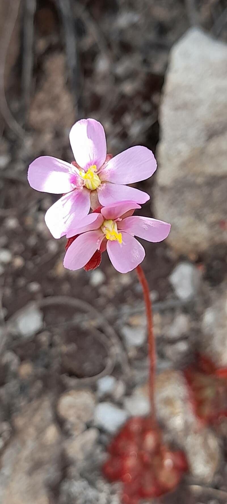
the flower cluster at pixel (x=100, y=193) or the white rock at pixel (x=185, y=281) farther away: the white rock
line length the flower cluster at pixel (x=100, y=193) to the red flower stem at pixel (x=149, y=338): 0.034 meters
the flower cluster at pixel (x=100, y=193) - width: 0.020 meters
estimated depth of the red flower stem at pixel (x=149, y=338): 0.145 meters
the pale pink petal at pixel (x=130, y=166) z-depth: 0.124 meters
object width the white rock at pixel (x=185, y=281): 0.010 meters
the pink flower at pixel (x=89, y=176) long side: 0.021 meters
